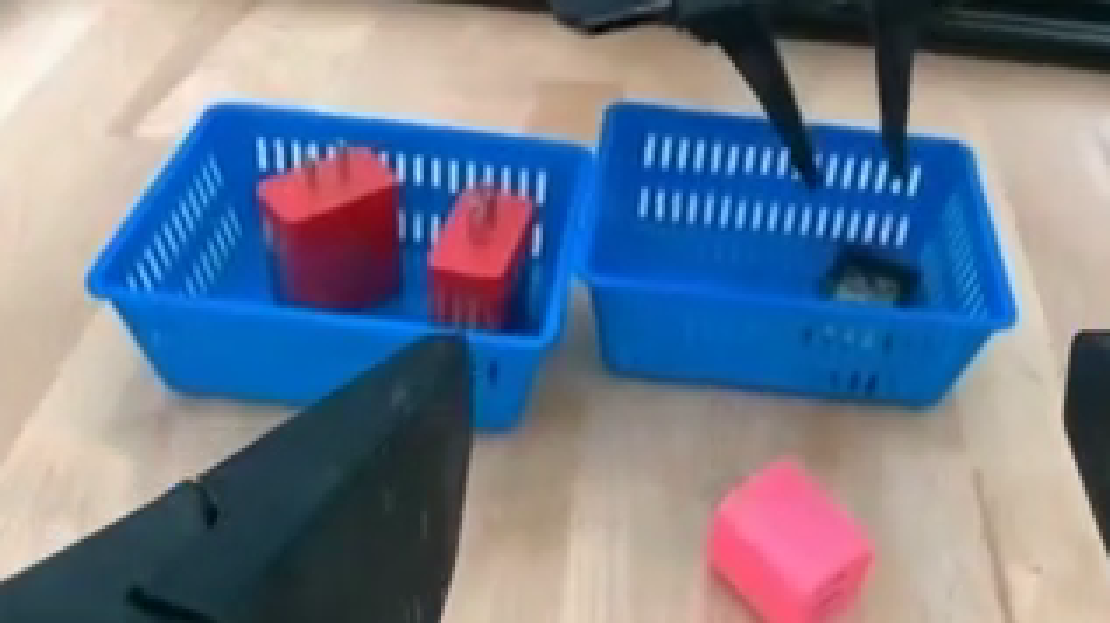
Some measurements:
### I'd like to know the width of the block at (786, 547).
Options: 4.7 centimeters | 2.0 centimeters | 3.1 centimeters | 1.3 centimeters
4.7 centimeters

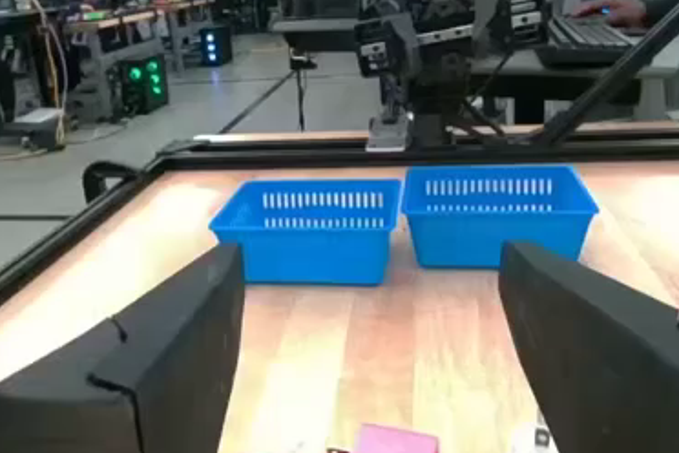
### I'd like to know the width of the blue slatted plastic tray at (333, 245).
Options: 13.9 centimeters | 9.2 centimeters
13.9 centimeters

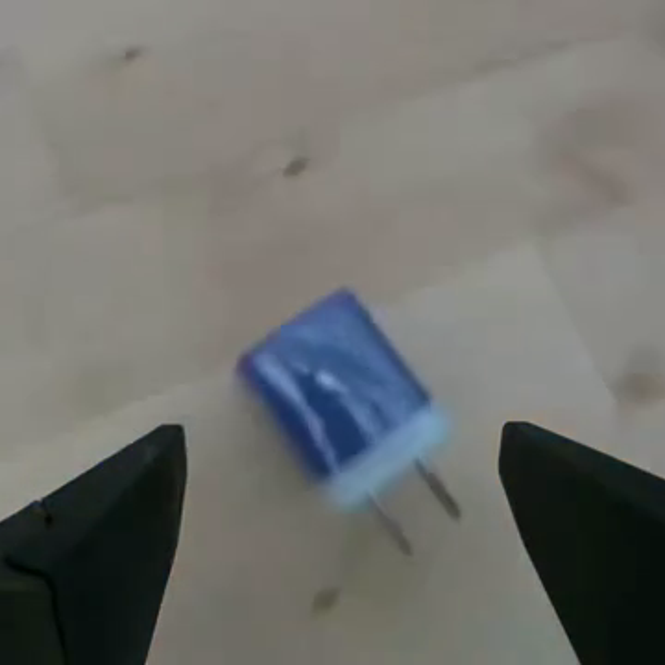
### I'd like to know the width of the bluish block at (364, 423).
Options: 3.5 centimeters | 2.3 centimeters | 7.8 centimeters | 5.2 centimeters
3.5 centimeters

